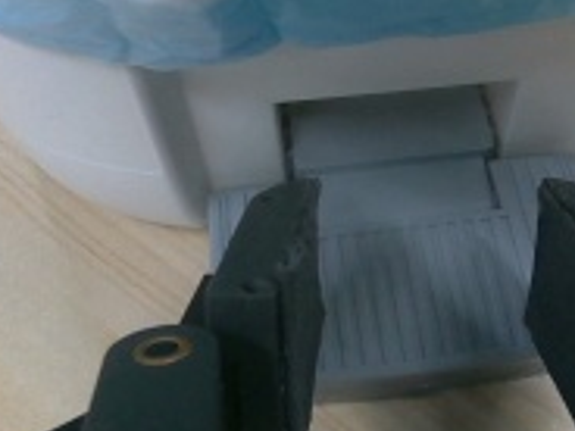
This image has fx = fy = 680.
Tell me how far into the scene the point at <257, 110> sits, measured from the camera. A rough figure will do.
110 mm
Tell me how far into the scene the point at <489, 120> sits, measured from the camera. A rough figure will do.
110 mm
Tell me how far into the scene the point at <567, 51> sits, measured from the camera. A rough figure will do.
100 mm
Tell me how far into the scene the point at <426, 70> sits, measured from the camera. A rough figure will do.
102 mm
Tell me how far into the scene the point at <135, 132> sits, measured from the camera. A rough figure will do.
106 mm
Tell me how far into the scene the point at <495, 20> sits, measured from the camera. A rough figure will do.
75 mm
